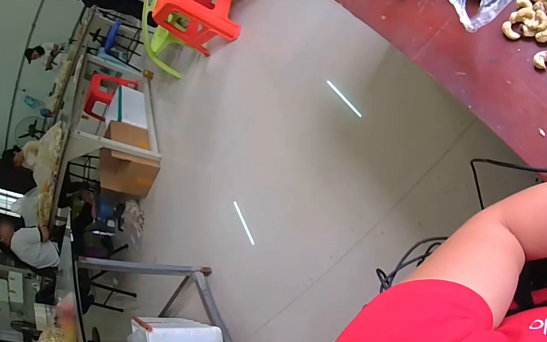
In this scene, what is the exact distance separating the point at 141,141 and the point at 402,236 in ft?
6.78

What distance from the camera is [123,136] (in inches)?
92.40

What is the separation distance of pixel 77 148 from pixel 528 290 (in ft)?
7.39

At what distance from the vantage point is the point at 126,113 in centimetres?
261.1

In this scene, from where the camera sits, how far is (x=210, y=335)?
4.211 feet

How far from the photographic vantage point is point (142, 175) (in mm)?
2338

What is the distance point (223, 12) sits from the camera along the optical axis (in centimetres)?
185.6

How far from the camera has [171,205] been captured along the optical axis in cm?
216.6

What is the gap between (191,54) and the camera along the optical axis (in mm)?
2320

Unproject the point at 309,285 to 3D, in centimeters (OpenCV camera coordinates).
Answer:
(12.4, 43.4, 123.9)

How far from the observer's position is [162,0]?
173.9 centimetres

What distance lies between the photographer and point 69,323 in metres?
0.96

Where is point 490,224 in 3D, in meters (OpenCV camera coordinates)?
(0.200, 0.057, 0.273)

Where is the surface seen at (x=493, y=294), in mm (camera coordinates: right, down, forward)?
(162, 102, 213)
